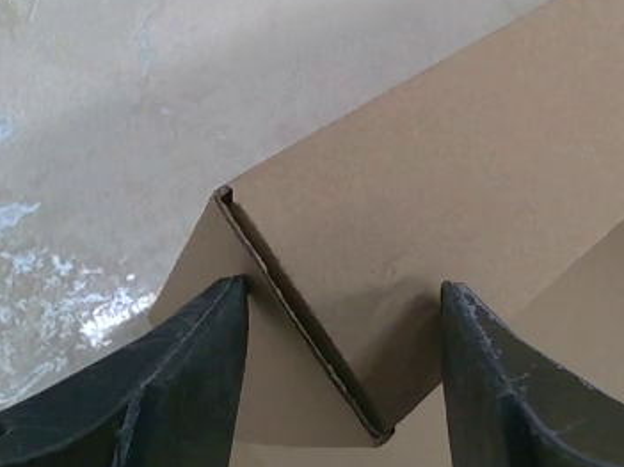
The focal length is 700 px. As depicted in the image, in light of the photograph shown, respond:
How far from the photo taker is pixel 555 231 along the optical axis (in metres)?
0.162

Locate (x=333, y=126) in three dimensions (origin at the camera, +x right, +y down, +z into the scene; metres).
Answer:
(0.005, -0.024, 0.152)

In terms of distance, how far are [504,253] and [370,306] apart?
36 mm

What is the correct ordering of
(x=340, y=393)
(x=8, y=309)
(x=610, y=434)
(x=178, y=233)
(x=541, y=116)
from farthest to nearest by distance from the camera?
(x=178, y=233) → (x=8, y=309) → (x=541, y=116) → (x=340, y=393) → (x=610, y=434)

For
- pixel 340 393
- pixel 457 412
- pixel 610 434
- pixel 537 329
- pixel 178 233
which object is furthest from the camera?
pixel 537 329

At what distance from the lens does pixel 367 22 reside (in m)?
0.373

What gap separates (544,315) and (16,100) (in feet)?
0.917

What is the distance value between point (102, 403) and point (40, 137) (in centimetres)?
24.8

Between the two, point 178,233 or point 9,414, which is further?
point 178,233

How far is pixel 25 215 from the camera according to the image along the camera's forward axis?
11.80 inches

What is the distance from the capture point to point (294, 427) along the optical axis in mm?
174

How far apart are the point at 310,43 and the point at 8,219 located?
0.166m

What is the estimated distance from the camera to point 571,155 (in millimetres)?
169

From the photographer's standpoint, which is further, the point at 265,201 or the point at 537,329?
the point at 537,329

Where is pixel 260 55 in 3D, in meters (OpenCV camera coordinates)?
(-0.026, -0.090, 0.348)

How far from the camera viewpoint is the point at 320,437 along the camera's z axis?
0.537ft

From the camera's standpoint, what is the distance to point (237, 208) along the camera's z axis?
0.463ft

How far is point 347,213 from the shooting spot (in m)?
0.147

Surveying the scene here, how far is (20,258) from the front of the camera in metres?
0.296

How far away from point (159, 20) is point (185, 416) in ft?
0.889

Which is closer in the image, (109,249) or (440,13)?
(109,249)

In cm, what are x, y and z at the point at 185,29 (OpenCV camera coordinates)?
(-6.1, -10.0, 33.8)

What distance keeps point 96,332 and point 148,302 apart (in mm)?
24
